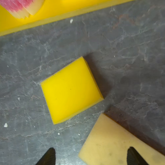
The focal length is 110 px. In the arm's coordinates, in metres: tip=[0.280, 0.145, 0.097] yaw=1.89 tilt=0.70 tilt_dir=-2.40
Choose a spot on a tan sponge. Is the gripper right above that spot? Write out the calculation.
Tan sponge: at (113, 144)
Going straight down, the gripper lands at: (103, 136)
Offset right in the picture ≈ 0.013 m
Offset up in the picture ≈ -0.009 m
Picture right, in the arm's axes = (cos(yaw), sin(yaw)) = (cos(1.89), sin(1.89)) = (-0.314, 0.949)
Picture up, in the arm's axes = (-sin(yaw), cos(yaw)) = (-0.949, -0.314)
Move = offset right × picture right + offset up × picture up = 0.013 × (-0.314, 0.949) + (-0.009) × (-0.949, -0.314) = (0.004, 0.015) m
New position = tip + move = (0.280, 0.145) + (0.004, 0.015) = (0.284, 0.160) m
Distance to move = √(0.004² + 0.015²) = 0.016 m
Lined up (within 0.02 m)? 0.016 < 0.02, so yes
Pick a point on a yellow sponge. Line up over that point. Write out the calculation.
Yellow sponge: at (71, 89)
Going straight down, the gripper lands at: (103, 136)
Offset right in the picture ≈ -0.047 m
Offset up in the picture ≈ 0.064 m
Picture right, in the arm's axes = (cos(yaw), sin(yaw)) = (cos(1.89), sin(1.89)) = (-0.314, 0.949)
Picture up, in the arm's axes = (-sin(yaw), cos(yaw)) = (-0.949, -0.314)
Move = offset right × picture right + offset up × picture up = -0.047 × (-0.314, 0.949) + 0.064 × (-0.949, -0.314) = (-0.046, -0.065) m
New position = tip + move = (0.280, 0.145) + (-0.046, -0.065) = (0.234, 0.080) m
Distance to move = √((-0.046)² + (-0.065)²) = 0.080 m
Lined up to begin with (within 0.02 m)? 0.080 ≥ 0.02, so no
